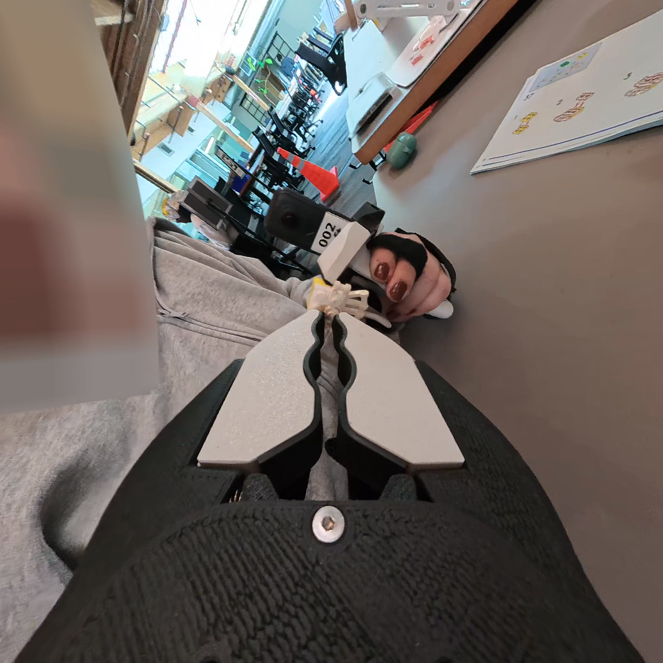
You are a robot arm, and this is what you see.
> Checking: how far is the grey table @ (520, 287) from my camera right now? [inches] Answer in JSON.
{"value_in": 8.6}
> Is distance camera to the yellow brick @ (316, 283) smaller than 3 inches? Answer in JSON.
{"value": false}
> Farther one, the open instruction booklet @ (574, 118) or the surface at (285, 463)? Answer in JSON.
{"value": "open instruction booklet @ (574, 118)"}
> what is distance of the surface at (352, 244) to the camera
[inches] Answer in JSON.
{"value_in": 6.2}
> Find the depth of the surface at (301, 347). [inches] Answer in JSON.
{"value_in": 4.0}
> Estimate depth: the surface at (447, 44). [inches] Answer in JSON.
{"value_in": 16.6}
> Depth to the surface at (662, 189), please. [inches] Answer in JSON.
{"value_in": 6.9}
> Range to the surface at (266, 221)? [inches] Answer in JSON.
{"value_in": 10.3}
